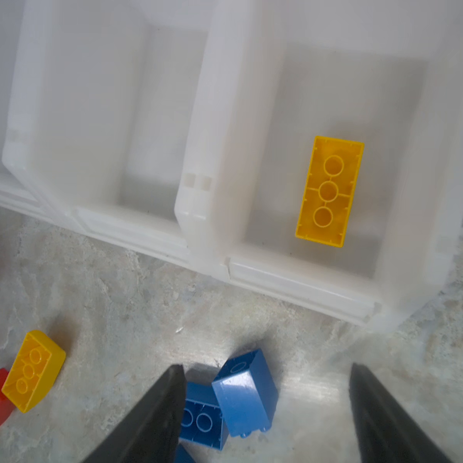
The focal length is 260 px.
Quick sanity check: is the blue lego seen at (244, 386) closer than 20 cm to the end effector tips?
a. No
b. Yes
b
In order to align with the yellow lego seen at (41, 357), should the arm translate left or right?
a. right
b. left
b
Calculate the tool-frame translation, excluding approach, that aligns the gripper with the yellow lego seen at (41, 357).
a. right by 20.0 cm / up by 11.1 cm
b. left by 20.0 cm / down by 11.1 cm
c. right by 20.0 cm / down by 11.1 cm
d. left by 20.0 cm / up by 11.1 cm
b
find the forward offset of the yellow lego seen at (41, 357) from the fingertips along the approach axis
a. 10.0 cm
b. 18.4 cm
a
